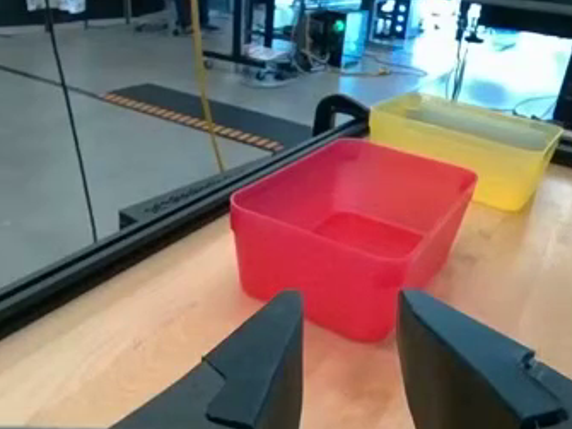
Does the point at 403,175 fall at a range of less than 900 millimetres from the camera? True or false?
true
What distance is there between the point at 122,170 and the point at 277,253?
2508 millimetres
Work out how far the point at 164,287 is from the camera's viewpoint.
380 millimetres
How far does the point at 342,47 lie from the point of view of this shot?
4364 millimetres
Give the 3D distance separating the point at 164,287 and the point at 415,187.
231 millimetres
In the actual world, the point at 403,175 is how far from the point at 449,371?
413 millimetres
does the point at 415,187 sit further than 270 millimetres away from the lens
True or false?
true
Is the point at 449,371 more remote from the camera than the point at 277,253? True or false?
false
